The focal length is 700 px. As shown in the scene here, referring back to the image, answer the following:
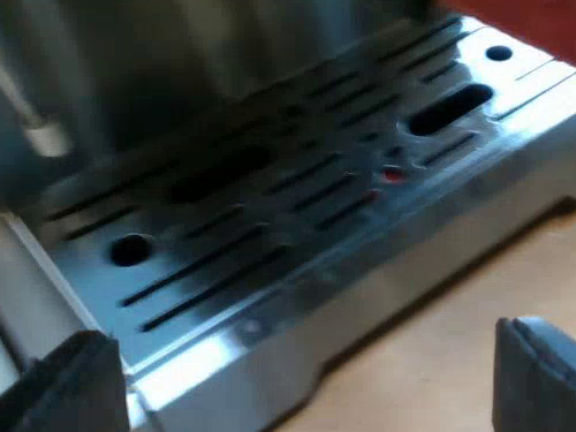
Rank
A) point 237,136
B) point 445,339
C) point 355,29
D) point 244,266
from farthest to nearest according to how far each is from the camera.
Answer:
point 355,29 > point 237,136 > point 445,339 > point 244,266

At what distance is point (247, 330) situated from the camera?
251 millimetres

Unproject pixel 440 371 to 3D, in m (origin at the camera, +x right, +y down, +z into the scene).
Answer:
(0.064, 0.065, 0.294)

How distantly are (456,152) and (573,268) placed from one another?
0.081 m

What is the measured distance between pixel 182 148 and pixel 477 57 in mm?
165

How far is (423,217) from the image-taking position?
289mm

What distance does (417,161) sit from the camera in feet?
1.023

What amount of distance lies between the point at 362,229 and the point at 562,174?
11.0 centimetres

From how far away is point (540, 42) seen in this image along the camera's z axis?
128 millimetres

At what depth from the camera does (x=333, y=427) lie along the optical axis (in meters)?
0.278

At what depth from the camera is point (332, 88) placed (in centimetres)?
36.5

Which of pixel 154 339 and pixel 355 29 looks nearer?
pixel 154 339

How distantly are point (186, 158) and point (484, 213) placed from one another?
5.41 inches

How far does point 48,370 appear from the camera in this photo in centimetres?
10.0

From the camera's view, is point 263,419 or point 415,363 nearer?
point 263,419

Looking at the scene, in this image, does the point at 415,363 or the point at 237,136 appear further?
the point at 237,136

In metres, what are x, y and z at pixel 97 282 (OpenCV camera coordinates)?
(-0.074, 0.026, 0.270)

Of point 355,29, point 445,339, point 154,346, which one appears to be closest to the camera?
point 154,346

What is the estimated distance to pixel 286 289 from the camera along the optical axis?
26.3 cm

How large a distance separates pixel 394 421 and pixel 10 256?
169 mm

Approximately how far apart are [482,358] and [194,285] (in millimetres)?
127

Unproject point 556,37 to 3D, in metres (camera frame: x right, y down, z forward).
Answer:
(0.048, -0.032, 0.125)

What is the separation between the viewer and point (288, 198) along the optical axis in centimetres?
30.0
